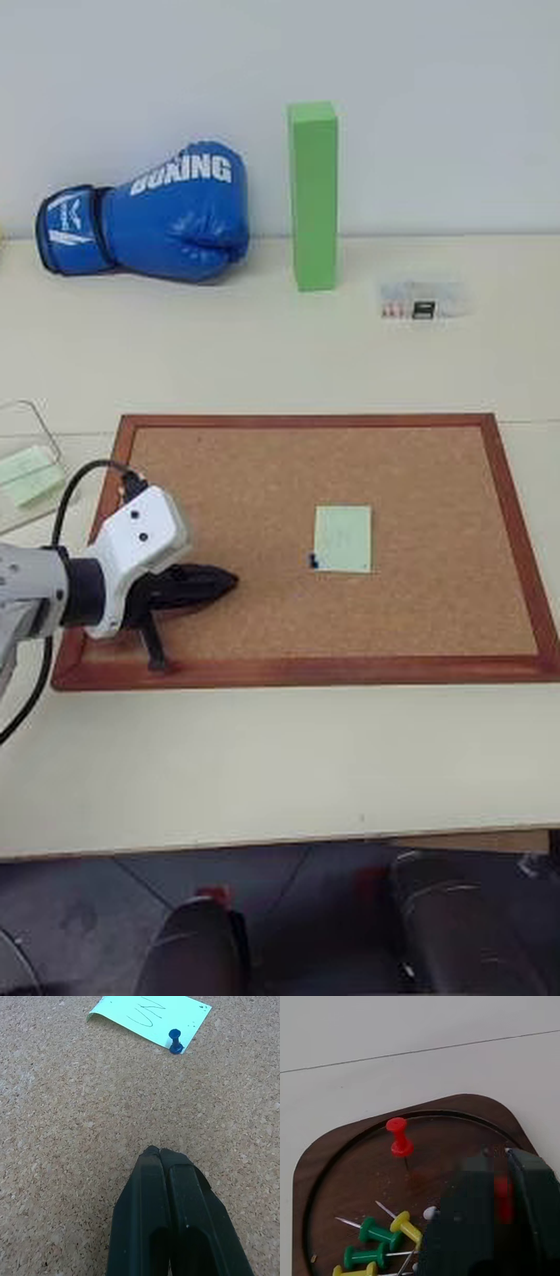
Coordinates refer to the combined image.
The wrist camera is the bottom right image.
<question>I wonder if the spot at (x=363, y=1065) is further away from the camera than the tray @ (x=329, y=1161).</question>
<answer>yes</answer>
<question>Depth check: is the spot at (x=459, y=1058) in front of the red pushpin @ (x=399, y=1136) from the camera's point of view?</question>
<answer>no</answer>
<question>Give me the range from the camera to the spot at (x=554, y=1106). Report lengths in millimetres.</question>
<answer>About 172 millimetres.</answer>
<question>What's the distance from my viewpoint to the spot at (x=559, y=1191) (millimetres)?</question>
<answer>Approximately 67 millimetres.</answer>
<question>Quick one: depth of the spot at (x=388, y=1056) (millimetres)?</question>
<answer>It's about 223 millimetres away.</answer>
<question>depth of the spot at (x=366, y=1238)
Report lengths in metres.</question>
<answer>About 0.133 metres.</answer>
